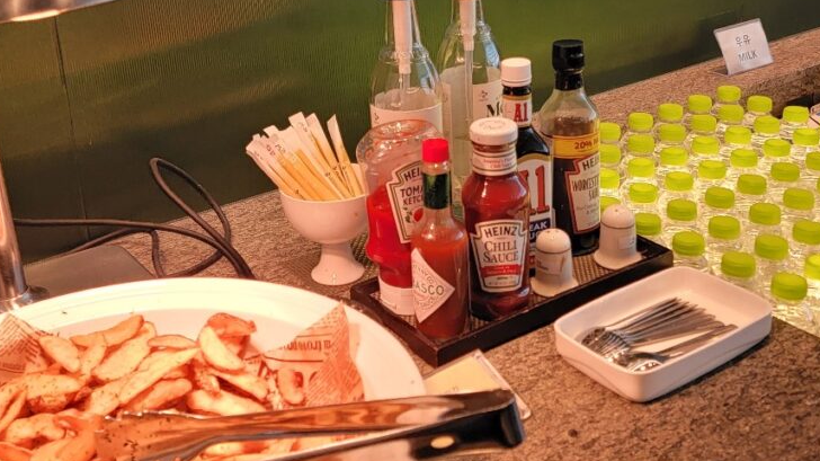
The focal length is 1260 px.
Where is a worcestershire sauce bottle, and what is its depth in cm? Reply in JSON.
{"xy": [573, 149], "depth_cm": 112.4}
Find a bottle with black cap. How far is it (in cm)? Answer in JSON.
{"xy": [468, 37], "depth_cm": 119.9}
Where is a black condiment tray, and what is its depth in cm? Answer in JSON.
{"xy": [522, 317], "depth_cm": 106.0}
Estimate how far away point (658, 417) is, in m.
0.96
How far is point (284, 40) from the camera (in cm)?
135.8
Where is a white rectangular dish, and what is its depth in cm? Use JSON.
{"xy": [679, 366], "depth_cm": 97.9}
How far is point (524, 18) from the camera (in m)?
1.54
